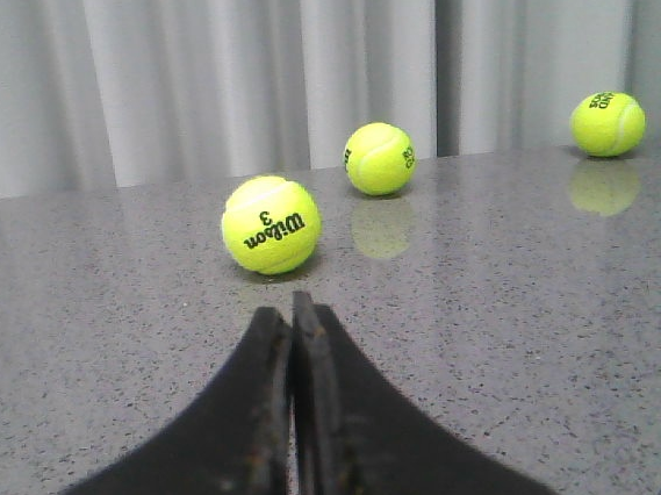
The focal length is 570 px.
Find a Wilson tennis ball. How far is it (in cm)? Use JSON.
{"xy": [608, 122], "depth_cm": 56.6}
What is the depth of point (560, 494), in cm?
20.2
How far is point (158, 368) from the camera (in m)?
0.30
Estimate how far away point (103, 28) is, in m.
0.61
